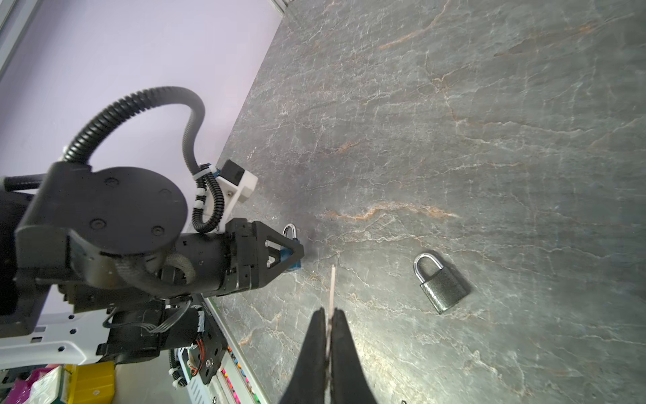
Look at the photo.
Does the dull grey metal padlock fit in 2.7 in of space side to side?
Yes.
